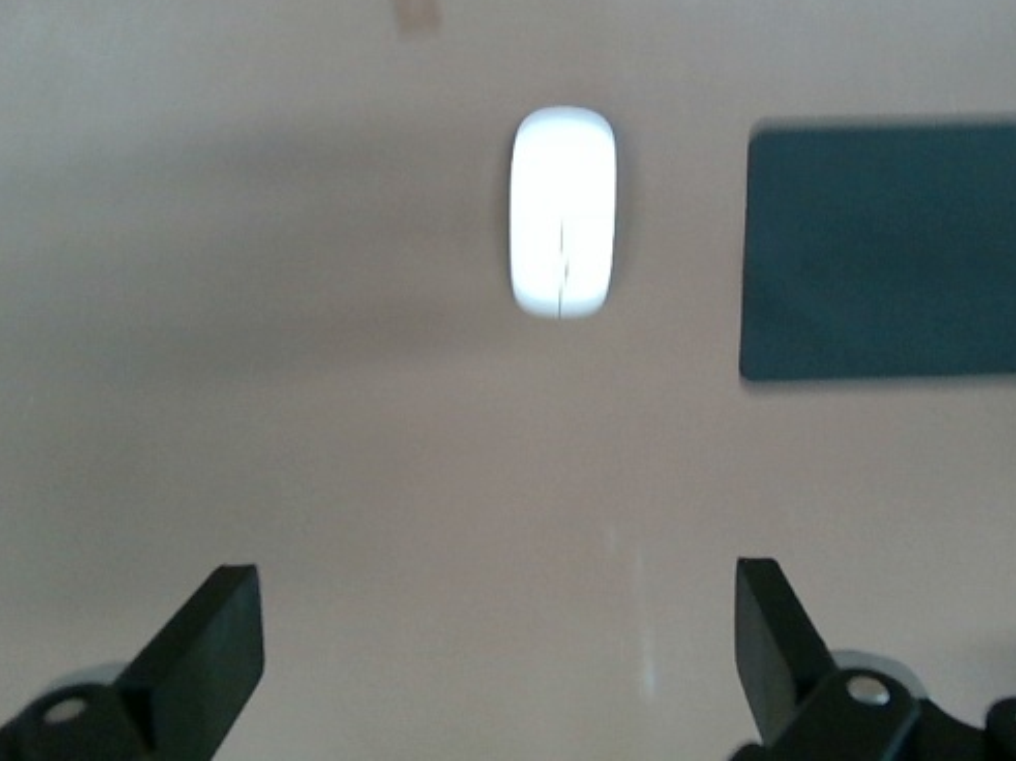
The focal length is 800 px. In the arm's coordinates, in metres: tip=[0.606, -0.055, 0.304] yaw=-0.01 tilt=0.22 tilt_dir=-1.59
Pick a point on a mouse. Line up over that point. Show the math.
Mouse: pixel (563, 214)
Spot straight below the gripper: (534, 223)
Error right in the picture: about 0.016 m
Error up in the picture: about 0.005 m
Picture right, in the arm's axes = (cos(yaw), sin(yaw)) = (cos(-0.01), sin(-0.01)) = (1.000, -0.010)
Picture up, in the arm's axes = (-sin(yaw), cos(yaw)) = (0.010, 1.000)
Move = error right * picture right + error up * picture up = 0.016 * (1.000, -0.010) + 0.005 * (0.010, 1.000) = (0.016, 0.005) m
Target = tip + move = (0.606, -0.055) + (0.016, 0.005) = (0.622, -0.050) m
Distance to move = sqrt(0.016^2 + 0.005^2) = 0.017 m
Already lined up (within 0.02 m)? 0.017 < 0.02, so yes
